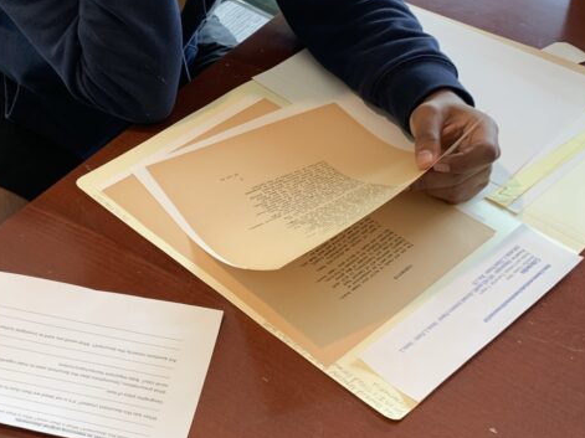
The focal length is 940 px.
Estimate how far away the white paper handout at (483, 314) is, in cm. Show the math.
Edges: (383, 382), (550, 239)
True size ~ 18.2 cm
Size in pixels = sqrt((550 - 383)**2 + (382 - 239)**2) = 220 px
Depth = focal length * true size / size in pixels = 940 * 18.2 / 220 = 77.8 cm
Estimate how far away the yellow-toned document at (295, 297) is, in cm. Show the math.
Edges: (86, 172), (416, 409)
True size ~ 35.5 cm
Size in pixels = sqrt((416 - 86)**2 + (409 - 172)**2) = 406 px
Depth = focal length * true size / size in pixels = 940 * 35.5 / 406 = 82.2 cm
